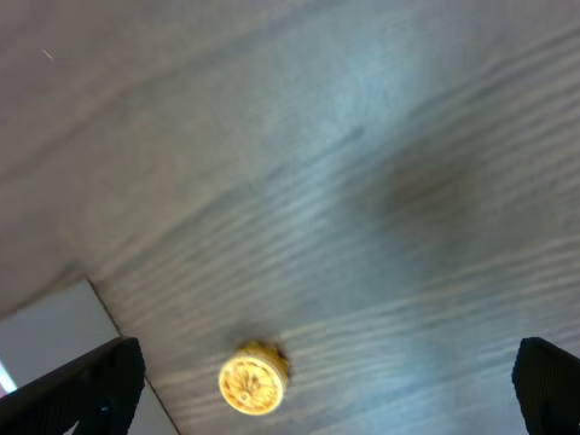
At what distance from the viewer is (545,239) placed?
0.809ft

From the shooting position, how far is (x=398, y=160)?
0.26 m

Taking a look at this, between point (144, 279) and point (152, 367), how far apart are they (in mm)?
81

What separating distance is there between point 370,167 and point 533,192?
10.8cm

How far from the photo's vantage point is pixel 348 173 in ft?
0.89

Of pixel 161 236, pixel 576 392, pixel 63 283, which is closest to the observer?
pixel 576 392

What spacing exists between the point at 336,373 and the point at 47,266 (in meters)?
0.26

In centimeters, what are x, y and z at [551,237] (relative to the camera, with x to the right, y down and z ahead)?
(17.4, 1.3, 24.5)

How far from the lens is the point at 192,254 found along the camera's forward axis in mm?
315

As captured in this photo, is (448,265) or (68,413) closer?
(68,413)

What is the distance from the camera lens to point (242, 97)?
0.28 metres

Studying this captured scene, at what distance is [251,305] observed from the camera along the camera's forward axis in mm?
311

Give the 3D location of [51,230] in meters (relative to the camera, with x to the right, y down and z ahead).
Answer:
(-0.199, 0.011, 0.344)

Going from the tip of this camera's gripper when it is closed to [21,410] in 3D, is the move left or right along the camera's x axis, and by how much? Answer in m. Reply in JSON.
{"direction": "left", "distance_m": 0.050}

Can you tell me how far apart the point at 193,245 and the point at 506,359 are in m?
0.25

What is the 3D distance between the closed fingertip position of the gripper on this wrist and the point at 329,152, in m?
0.20

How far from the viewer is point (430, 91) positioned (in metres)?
0.25

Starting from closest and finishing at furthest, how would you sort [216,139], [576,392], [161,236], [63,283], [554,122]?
[576,392]
[554,122]
[216,139]
[161,236]
[63,283]

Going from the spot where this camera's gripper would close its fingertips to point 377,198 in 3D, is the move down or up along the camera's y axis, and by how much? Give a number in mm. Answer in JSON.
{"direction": "up", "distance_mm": 48}

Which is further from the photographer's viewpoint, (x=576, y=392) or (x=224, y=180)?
(x=224, y=180)

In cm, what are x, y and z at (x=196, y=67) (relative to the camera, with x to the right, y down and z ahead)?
(-6.6, -10.7, 28.3)

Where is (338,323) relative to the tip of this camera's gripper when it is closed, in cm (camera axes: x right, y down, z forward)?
(3.0, 4.6, 20.2)

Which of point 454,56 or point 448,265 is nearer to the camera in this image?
point 454,56

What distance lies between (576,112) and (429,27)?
0.11m

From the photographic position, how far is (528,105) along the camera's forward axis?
0.23 m

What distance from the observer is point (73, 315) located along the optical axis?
33.0cm

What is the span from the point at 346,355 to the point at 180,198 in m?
0.17
